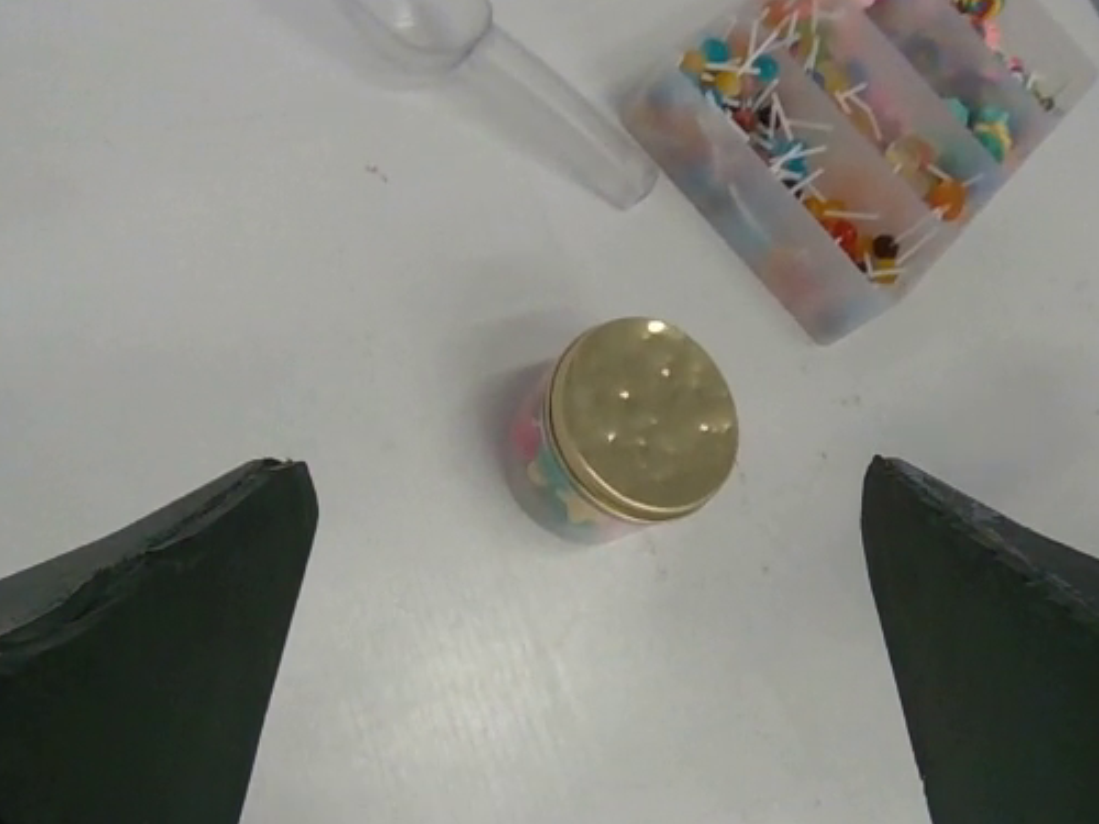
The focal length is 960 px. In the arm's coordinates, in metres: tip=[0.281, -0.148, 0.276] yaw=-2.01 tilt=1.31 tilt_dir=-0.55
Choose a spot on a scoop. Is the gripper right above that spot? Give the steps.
Scoop: pixel (418, 7)
Where the gripper would land: (317, 658)
Error right in the image ≈ 0.006 m
Error up in the image ≈ 0.301 m
Image right, in the arm's axes = (cos(yaw), sin(yaw)) = (cos(-2.01), sin(-2.01)) = (-0.425, -0.905)
Image up, in the arm's axes = (-sin(yaw), cos(yaw)) = (0.905, -0.425)
Move = error right × image right + error up × image up = 0.006 × (-0.425, -0.905) + 0.301 × (0.905, -0.425) = (0.270, -0.133) m
New position = tip + move = (0.281, -0.148) + (0.270, -0.133) = (0.551, -0.281) m
Length of the move = √(0.270² + (-0.133)²) = 0.301 m
Lined up (within 0.02 m)? 0.301 ≥ 0.02, so no
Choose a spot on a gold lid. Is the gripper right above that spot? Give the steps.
Gold lid: pixel (638, 403)
Where the gripper would land: (317, 658)
Error right in the image ≈ 0.103 m
Error up in the image ≈ 0.097 m
Image right, in the arm's axes = (cos(yaw), sin(yaw)) = (cos(-2.01), sin(-2.01)) = (-0.425, -0.905)
Image up, in the arm's axes = (-sin(yaw), cos(yaw)) = (0.905, -0.425)
Move = error right × image right + error up × image up = 0.103 × (-0.425, -0.905) + 0.097 × (0.905, -0.425) = (0.044, -0.134) m
New position = tip + move = (0.281, -0.148) + (0.044, -0.134) = (0.325, -0.282) m
Length of the move = √(0.044² + (-0.134)²) = 0.141 m
Lined up (within 0.02 m)? 0.141 ≥ 0.02, so no
